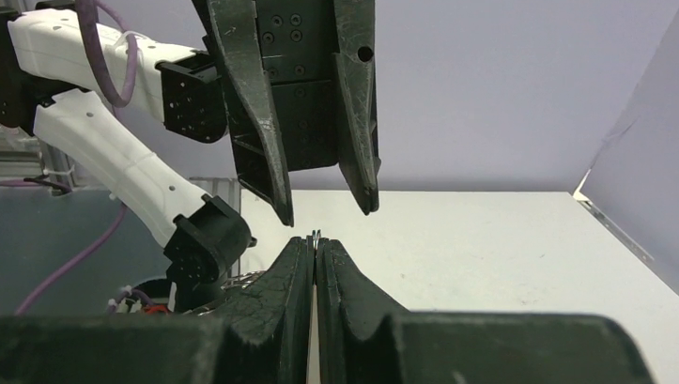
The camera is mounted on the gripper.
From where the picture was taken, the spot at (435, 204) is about 800 millimeters away.
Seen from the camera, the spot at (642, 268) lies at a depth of 729 millimeters.
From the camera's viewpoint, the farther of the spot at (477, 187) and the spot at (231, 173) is the spot at (477, 187).
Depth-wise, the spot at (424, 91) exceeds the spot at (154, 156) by 270 millimeters.
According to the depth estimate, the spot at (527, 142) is 829 millimeters from the camera.
